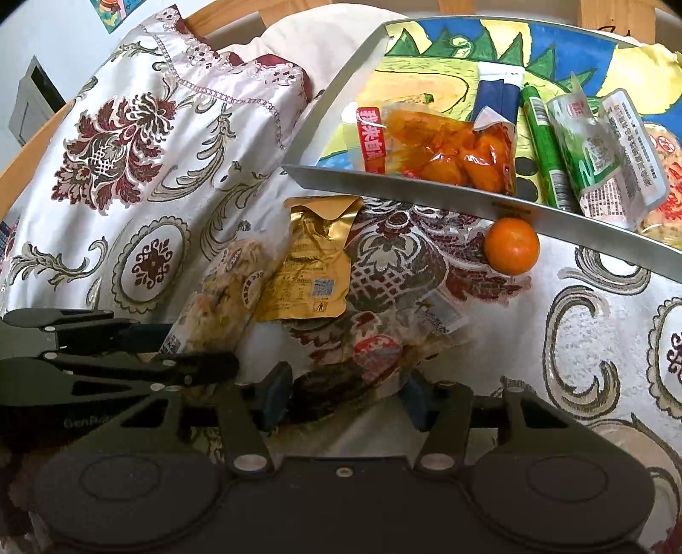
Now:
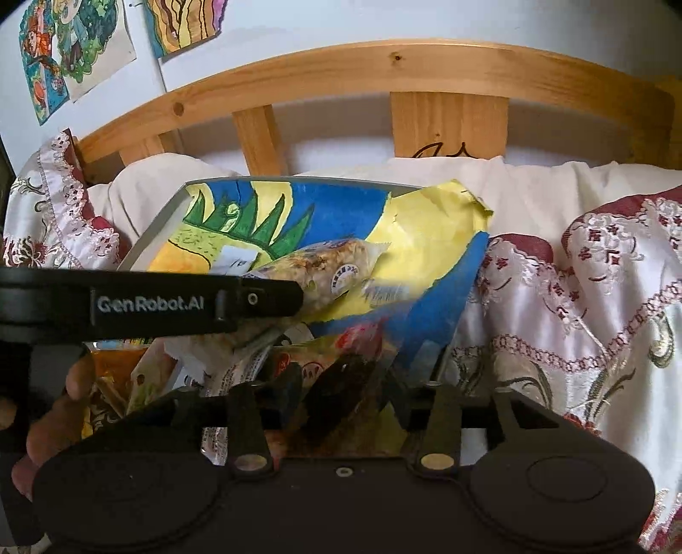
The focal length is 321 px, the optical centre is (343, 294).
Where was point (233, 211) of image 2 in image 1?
[461, 43]
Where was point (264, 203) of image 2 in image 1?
[500, 37]
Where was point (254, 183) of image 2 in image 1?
[484, 21]
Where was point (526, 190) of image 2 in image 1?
out of view
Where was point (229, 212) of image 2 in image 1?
[456, 44]
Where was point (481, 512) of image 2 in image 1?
on the gripper
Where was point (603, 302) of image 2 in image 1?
out of view
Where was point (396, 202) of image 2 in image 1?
[622, 52]
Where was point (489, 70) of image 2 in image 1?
out of view
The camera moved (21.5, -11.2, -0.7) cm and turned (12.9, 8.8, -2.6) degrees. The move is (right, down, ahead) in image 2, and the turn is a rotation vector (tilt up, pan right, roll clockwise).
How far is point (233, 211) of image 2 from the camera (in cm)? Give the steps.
In image 1: (461, 43)
Lens distortion: too large to triangulate
Estimated depth ≈ 32.7 cm
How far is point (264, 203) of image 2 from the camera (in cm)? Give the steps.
In image 1: (500, 37)
Lens distortion: too large to triangulate
Estimated depth ≈ 30.8 cm
